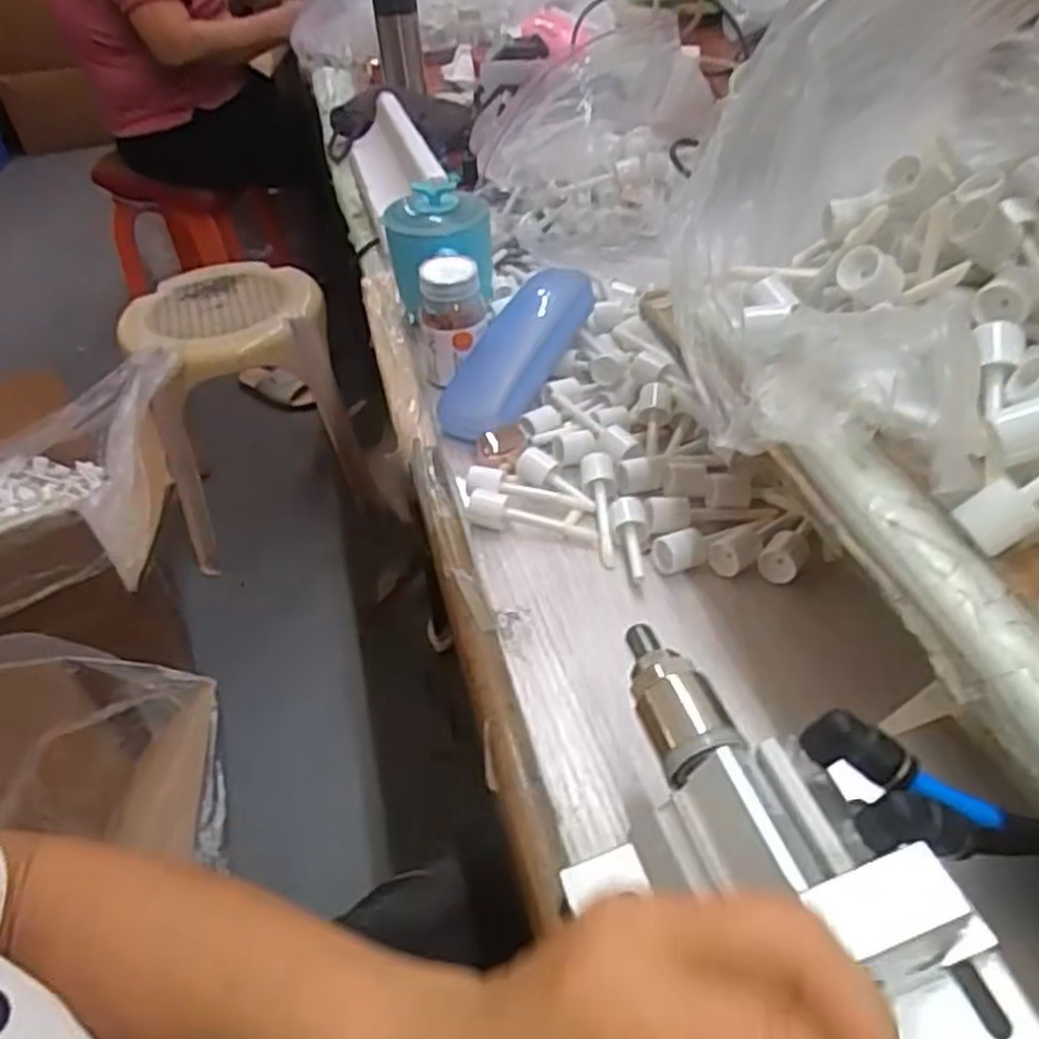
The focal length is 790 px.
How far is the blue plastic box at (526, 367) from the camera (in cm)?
54.5
